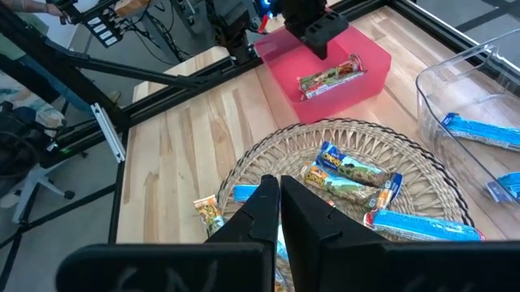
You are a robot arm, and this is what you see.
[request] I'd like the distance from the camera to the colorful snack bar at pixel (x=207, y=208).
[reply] 44.2 cm
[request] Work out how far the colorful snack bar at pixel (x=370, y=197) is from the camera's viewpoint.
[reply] 35.9 cm
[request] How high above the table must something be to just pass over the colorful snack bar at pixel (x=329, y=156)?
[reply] 3.1 cm
